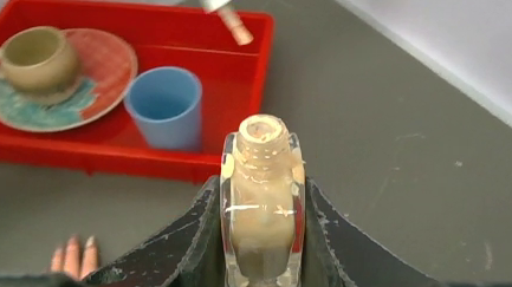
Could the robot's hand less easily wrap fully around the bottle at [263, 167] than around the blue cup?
no
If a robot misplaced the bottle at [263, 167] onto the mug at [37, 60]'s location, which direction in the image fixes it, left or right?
right
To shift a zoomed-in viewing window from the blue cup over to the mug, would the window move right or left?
left
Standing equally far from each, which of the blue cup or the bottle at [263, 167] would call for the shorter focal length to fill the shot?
the blue cup
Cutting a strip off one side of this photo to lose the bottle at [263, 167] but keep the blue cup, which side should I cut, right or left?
right
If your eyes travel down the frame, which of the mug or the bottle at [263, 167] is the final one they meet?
the bottle
